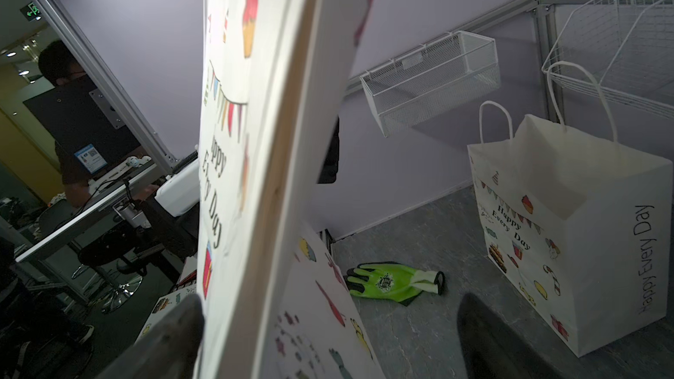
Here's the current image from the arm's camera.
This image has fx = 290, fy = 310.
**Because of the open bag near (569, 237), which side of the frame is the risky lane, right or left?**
right

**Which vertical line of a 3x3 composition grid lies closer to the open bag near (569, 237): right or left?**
right

